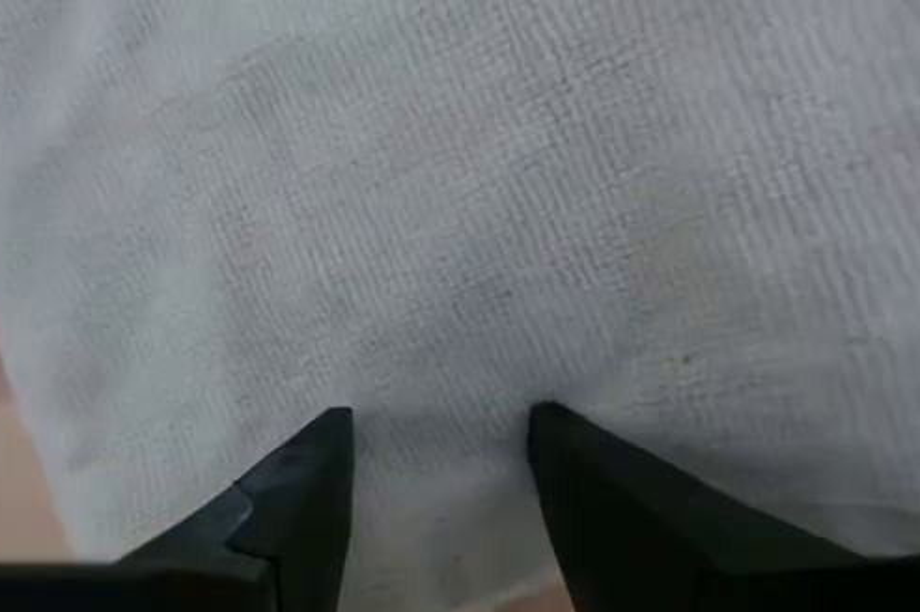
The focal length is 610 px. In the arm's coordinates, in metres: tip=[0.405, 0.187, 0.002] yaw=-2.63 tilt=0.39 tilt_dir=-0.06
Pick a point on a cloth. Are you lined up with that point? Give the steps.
Cloth: at (443, 420)
Where the gripper would land: (447, 435)
Error right in the picture ≈ -0.001 m
Error up in the picture ≈ 0.003 m
Picture right, in the arm's axes = (cos(yaw), sin(yaw)) = (cos(-2.63), sin(-2.63)) = (-0.872, -0.490)
Picture up, in the arm's axes = (-sin(yaw), cos(yaw)) = (0.490, -0.872)
Move = error right × picture right + error up × picture up = -0.001 × (-0.872, -0.490) + 0.003 × (0.490, -0.872) = (0.002, -0.002) m
Goal = tip + move = (0.405, 0.187) + (0.002, -0.002) = (0.407, 0.185) m
Length of the move = √(0.002² + (-0.002)²) = 0.003 m
Lined up (within 0.02 m)? 0.003 < 0.02, so yes
